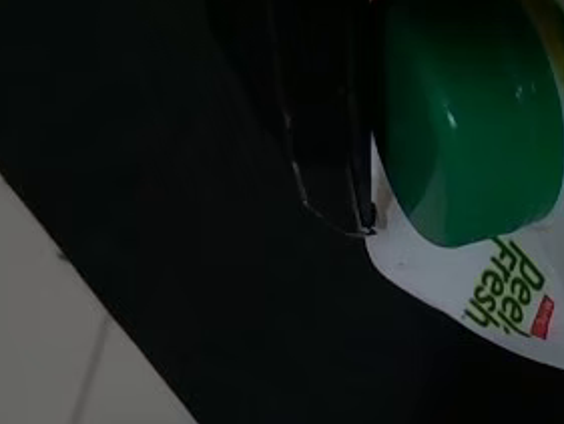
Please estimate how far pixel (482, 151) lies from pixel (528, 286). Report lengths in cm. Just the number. 3.9
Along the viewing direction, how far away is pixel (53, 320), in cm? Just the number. 77.2
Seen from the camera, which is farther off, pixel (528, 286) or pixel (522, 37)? pixel (528, 286)
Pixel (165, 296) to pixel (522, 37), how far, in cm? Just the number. 68.5
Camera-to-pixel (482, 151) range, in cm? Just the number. 7.4
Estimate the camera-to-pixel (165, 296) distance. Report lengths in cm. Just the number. 74.2
